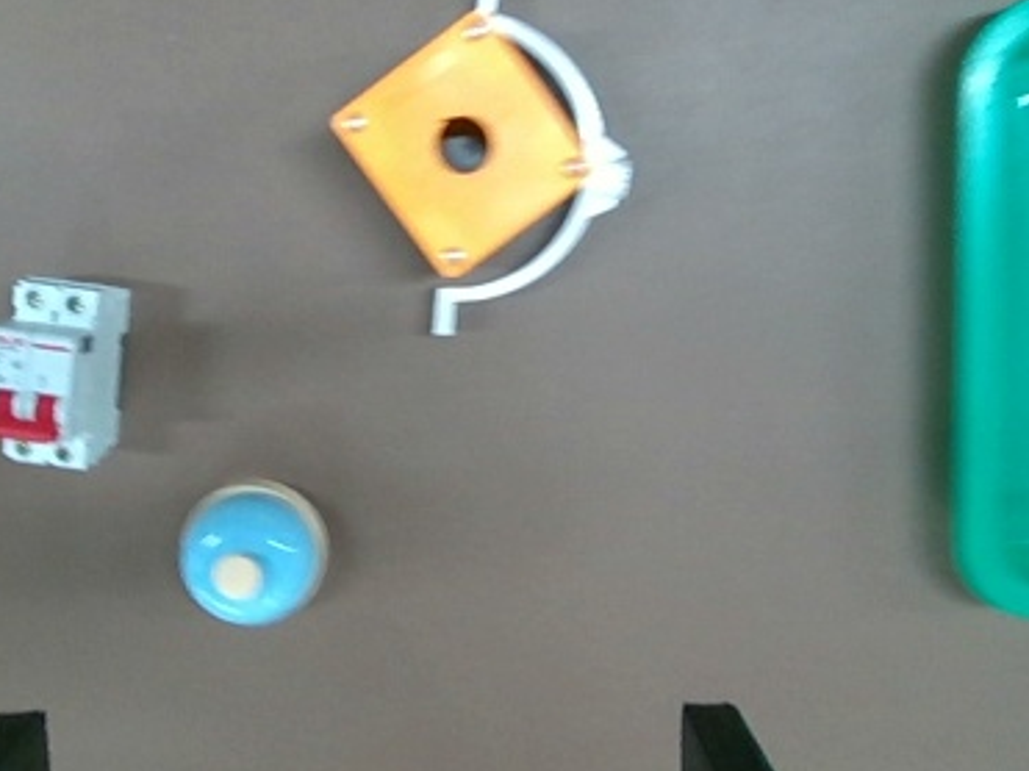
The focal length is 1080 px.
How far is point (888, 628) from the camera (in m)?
0.490
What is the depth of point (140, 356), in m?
0.491
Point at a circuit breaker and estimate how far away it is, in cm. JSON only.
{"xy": [51, 386], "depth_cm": 42.7}
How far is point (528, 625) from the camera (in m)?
0.498
